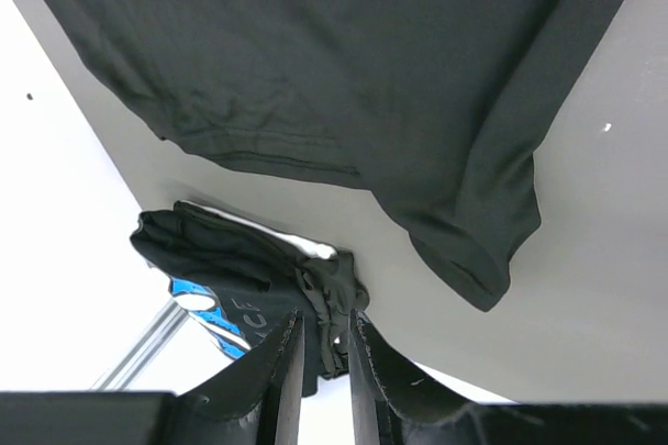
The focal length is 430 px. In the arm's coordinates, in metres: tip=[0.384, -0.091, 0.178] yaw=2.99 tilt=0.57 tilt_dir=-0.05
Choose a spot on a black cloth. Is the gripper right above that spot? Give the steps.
Black cloth: pixel (422, 103)
Spot straight below the gripper: (481, 104)
Offset right in the image ~ -0.031 m
Offset up in the image ~ -0.009 m
Image right, in the arm's axes = (cos(yaw), sin(yaw)) = (cos(2.99), sin(2.99)) = (-0.989, 0.151)
Image up, in the arm's axes = (-sin(yaw), cos(yaw)) = (-0.151, -0.989)
Move = offset right * image right + offset up * image up = -0.031 * (-0.989, 0.151) + (-0.009) * (-0.151, -0.989) = (0.032, 0.004) m
Target = tip + move = (0.384, -0.091) + (0.032, 0.004) = (0.416, -0.087) m
Distance to move = sqrt(0.032**2 + 0.004**2) = 0.032 m
Lined up (within 0.02 m)? 0.032 >= 0.02, so no
